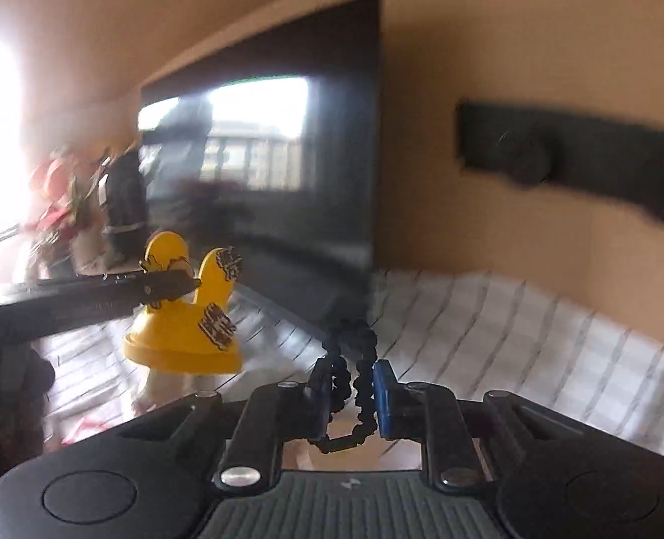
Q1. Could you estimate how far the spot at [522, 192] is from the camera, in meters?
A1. Depth: 0.358 m.

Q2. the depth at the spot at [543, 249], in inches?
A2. The camera is 14.1 in from the spot at [543, 249].

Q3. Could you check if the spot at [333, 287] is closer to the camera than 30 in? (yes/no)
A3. yes

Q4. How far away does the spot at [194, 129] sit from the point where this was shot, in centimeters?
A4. Estimated at 58.7 cm.

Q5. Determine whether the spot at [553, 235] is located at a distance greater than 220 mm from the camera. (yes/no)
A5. yes

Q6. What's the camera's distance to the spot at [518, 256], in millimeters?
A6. Looks like 383 mm.

